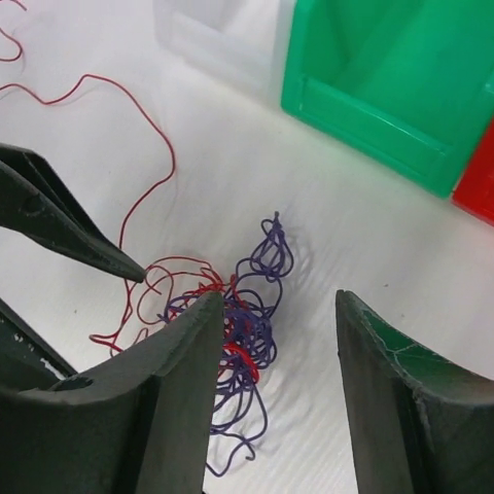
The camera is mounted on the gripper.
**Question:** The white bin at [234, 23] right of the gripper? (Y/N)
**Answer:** N

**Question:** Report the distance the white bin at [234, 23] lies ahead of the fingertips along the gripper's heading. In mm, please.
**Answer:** 273 mm

